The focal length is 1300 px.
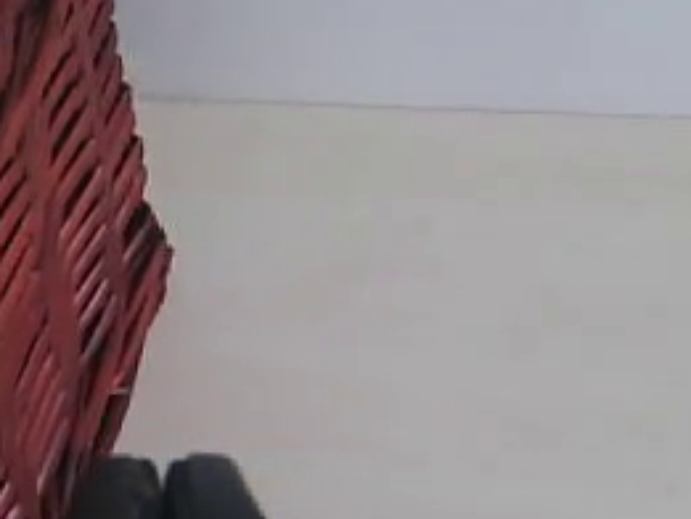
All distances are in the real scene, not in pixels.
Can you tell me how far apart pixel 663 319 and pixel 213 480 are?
1.230 feet

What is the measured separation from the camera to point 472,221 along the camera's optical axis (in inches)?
19.53

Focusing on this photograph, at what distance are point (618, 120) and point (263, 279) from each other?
15.1cm

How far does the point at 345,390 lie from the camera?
0.46 metres

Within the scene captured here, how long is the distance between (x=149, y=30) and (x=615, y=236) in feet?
0.63

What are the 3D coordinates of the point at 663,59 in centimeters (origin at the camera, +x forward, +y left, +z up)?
(49.8, -11.5, 7.4)

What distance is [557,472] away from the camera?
434 mm

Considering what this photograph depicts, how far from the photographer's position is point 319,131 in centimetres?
52.7

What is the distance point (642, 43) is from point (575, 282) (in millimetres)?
91

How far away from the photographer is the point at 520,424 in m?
0.45

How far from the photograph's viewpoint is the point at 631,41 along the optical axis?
490 mm

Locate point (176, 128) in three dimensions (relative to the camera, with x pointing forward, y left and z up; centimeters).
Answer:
(53.1, 6.9, 5.4)

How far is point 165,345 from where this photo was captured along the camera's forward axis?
468 millimetres

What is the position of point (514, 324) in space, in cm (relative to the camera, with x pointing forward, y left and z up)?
(46.8, -5.8, -2.2)

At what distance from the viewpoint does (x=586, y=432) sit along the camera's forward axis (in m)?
0.44

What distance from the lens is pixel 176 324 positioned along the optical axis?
1.553 feet

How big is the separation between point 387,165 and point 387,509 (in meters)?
0.14
